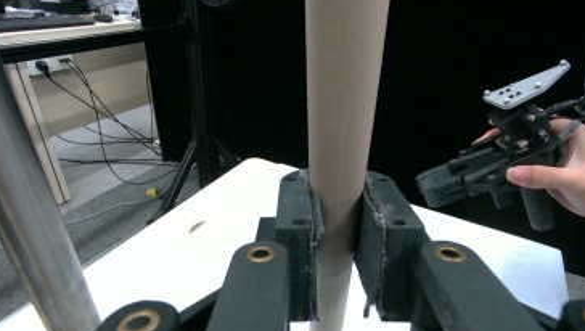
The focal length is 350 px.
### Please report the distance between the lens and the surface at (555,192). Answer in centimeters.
Around 35.3 cm.

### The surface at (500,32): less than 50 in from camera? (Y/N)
Y.

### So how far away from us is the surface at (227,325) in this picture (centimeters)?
Around 5.2 cm.

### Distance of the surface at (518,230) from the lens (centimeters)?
Around 106.4 cm.

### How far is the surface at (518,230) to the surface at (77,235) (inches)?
Around 65.0 in.

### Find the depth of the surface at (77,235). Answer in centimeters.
Around 146.1 cm.

